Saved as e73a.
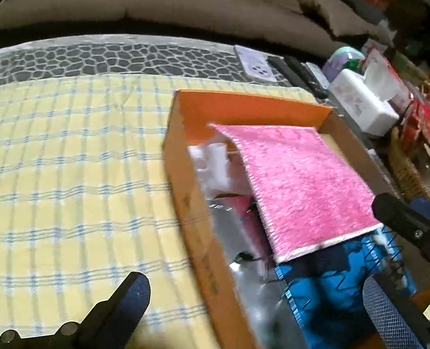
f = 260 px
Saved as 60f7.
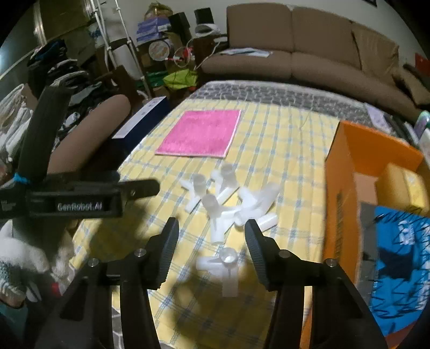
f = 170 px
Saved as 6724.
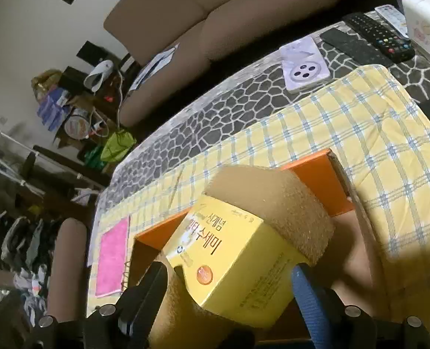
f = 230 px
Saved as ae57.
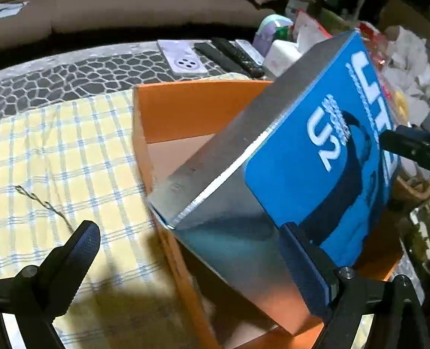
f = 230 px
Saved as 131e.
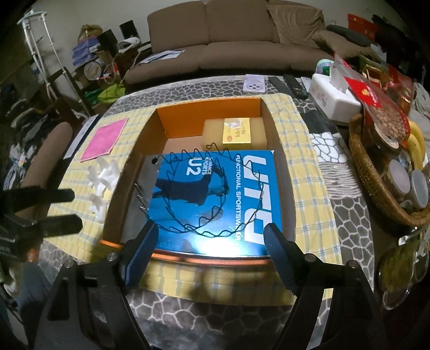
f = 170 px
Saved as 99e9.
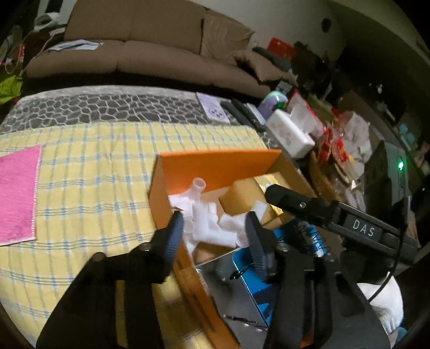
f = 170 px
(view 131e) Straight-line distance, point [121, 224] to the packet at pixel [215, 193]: 15.4 centimetres.
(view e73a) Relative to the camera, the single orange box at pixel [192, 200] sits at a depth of 21.0 centimetres.
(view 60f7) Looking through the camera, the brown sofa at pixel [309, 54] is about 90.9 centimetres away.
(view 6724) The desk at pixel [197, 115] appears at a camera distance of 50.2 centimetres.
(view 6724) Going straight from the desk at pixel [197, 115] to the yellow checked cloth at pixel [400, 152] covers 41.1 centimetres.
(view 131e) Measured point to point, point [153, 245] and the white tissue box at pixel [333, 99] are 48.5 centimetres apart.
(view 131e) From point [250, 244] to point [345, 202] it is 22.6 centimetres.
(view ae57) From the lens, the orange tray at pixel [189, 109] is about 28.9 centimetres away.
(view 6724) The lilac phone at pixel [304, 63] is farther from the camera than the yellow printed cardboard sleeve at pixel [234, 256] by 24.1 centimetres.
